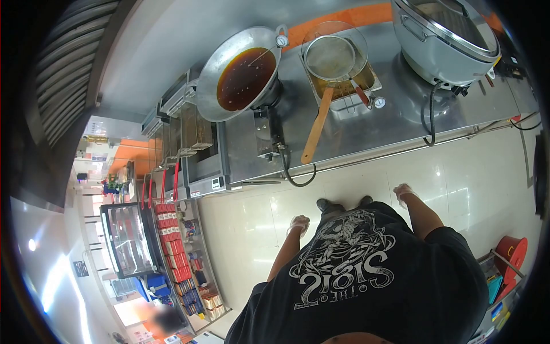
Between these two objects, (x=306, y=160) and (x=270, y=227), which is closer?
(x=306, y=160)

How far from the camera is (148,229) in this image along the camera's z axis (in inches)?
61.17

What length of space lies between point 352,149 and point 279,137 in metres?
0.411

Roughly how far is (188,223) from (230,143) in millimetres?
1768

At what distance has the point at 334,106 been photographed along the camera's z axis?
748 millimetres

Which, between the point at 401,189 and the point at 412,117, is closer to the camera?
the point at 401,189

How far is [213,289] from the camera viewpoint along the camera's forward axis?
2108 millimetres

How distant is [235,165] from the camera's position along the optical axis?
3.407 feet

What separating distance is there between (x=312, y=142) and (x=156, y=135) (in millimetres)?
1417

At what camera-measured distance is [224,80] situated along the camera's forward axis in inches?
31.70

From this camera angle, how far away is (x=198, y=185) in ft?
4.004

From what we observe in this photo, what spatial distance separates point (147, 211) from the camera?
1572 millimetres

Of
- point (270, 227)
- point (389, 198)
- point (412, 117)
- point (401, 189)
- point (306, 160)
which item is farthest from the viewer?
point (270, 227)

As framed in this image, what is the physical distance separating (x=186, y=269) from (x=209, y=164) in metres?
1.528

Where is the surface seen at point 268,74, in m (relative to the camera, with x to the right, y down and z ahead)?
(-0.049, -0.434, 0.673)

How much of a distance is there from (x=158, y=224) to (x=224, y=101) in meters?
1.791

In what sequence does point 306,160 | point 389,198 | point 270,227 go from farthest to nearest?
1. point 270,227
2. point 389,198
3. point 306,160

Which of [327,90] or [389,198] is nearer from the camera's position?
[327,90]

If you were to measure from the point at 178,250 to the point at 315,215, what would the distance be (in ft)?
5.608

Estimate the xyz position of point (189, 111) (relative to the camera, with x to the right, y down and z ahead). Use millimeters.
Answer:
(-673, -474, 1133)

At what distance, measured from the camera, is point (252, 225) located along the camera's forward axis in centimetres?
210.1

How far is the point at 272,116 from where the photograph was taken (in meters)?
0.933

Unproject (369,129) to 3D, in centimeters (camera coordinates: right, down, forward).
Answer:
(46.8, -23.8, 80.8)
